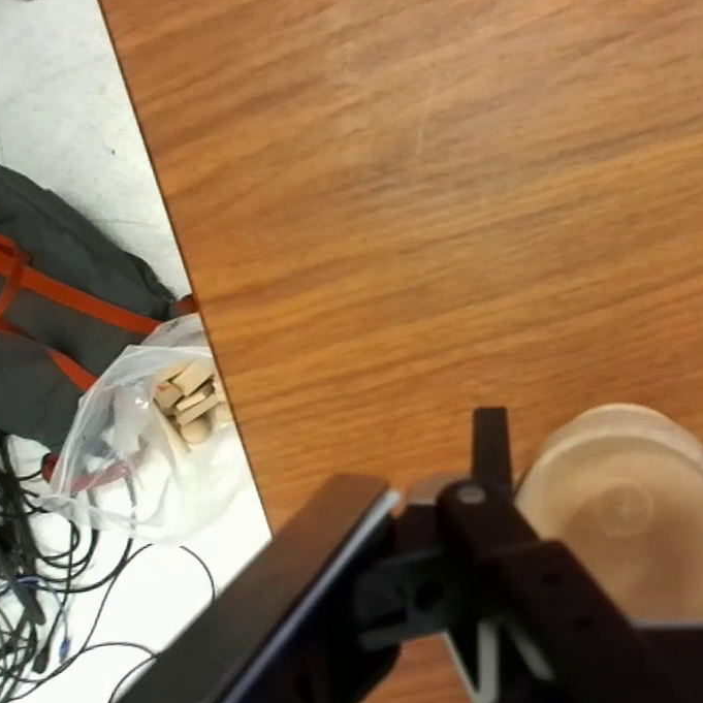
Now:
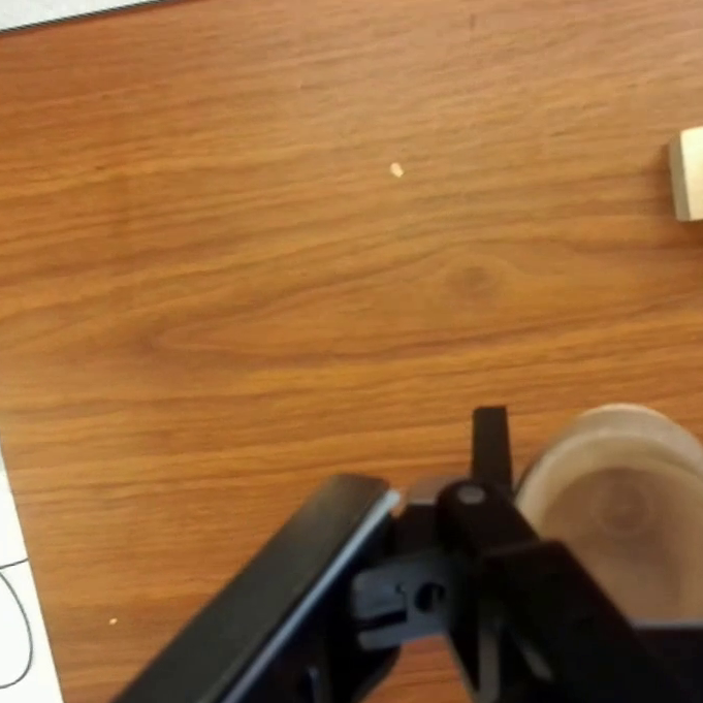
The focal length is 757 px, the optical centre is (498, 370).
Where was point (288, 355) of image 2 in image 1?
[575, 148]
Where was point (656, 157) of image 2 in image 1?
out of view
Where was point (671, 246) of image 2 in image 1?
out of view
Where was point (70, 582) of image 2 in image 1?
hidden
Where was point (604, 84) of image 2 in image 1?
out of view
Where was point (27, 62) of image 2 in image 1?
out of view
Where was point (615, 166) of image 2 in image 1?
out of view
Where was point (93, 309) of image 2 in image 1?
[311, 142]
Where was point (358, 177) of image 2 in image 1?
out of view
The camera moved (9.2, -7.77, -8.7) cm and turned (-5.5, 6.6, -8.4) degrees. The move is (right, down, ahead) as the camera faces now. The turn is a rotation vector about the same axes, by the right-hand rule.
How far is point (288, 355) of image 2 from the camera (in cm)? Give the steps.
Same point in image 1: (575, 148)
Lens distortion: small
Without the rotation = (575, 148) rotated by (5.5, -6.6, 8.4) degrees = (527, 77)
Disparity in y = 77 − 355 = -278 px
Pixels from centre = 77 − 370 = -293 px
Depth = (focal length × move down − pixels from centre × move ahead) ÷ disparity = (757 × (-7.77) − (-293) × (-8.7)) ÷ (-278) = (-5881.89 − 2549.1) ÷ (-278) = -8430.99 ÷ (-278) = 30.3 cm
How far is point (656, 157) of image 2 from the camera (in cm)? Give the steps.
Same point in image 1: out of view, so can't triangulate
Depth by eye ≈ 27.9 cm
